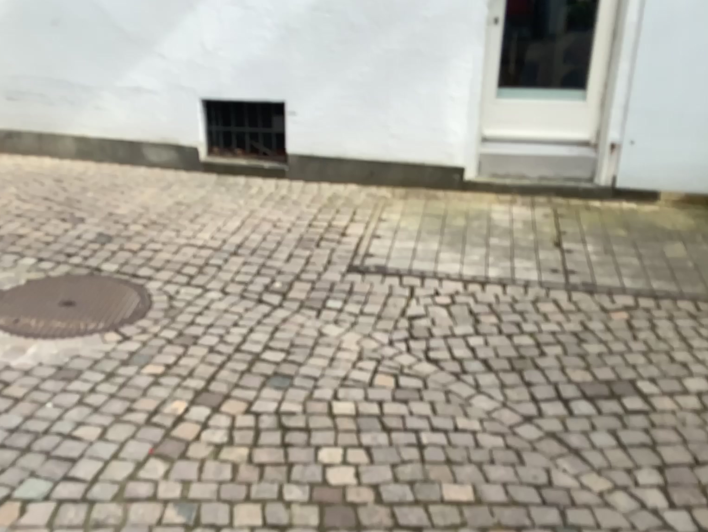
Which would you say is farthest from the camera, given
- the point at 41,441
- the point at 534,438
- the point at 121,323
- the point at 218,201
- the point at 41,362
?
the point at 218,201

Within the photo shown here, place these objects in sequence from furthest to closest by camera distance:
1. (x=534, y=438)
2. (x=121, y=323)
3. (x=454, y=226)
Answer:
1. (x=454, y=226)
2. (x=121, y=323)
3. (x=534, y=438)

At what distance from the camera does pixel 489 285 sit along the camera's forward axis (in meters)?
3.66

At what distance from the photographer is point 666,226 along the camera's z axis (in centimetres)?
431

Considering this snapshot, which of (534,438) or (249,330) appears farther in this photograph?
(249,330)

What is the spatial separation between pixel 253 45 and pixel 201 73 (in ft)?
1.40

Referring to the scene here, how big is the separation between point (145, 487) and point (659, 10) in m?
3.76

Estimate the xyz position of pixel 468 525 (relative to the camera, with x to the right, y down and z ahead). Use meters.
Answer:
(0.33, 0.74, 2.10)

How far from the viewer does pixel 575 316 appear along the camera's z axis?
11.1 feet

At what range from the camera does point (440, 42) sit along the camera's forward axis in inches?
180

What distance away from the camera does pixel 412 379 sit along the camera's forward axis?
2859 millimetres

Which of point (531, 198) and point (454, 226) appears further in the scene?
point (531, 198)

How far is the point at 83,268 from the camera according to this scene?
3735 millimetres

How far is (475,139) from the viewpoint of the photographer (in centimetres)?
476

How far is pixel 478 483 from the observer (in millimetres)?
2281

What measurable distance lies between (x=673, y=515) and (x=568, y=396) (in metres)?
0.63

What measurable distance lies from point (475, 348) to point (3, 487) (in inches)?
73.8

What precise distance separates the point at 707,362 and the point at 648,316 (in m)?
0.39

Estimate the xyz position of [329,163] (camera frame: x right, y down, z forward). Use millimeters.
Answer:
(-168, -691, 4996)

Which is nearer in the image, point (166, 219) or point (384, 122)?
point (166, 219)

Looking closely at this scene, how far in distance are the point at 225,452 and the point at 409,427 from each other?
64cm

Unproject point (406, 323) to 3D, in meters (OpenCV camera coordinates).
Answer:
(0.23, 0.26, 3.31)

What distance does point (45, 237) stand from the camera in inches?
160
